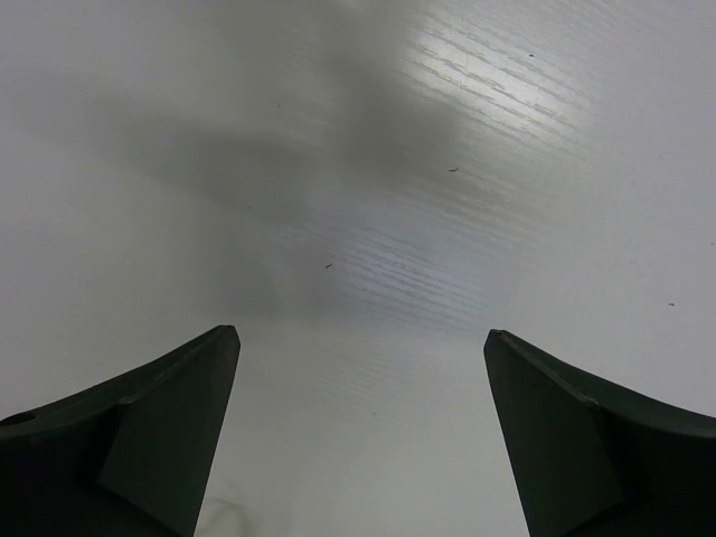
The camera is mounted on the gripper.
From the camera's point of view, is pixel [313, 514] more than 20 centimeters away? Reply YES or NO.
YES

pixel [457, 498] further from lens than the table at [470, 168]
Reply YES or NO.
YES

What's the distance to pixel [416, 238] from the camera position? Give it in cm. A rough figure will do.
19 centimeters from the camera.

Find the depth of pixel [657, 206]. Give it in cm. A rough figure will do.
About 18 centimeters.

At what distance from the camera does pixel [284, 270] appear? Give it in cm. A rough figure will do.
Around 20 centimeters.

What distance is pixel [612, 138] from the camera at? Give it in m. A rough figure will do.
About 0.17 meters.

